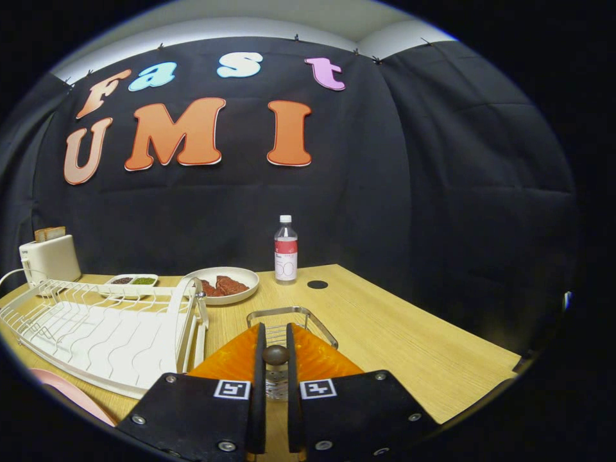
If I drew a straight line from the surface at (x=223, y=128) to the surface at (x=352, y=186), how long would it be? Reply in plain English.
Looks like 49.7 cm.
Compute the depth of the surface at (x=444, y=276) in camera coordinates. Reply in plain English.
Close to 68.1 cm.
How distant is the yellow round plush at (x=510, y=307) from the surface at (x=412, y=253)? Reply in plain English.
No yellow round plush in view, so I can't say.
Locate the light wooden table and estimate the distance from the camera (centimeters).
(x=371, y=333), 28.3 cm
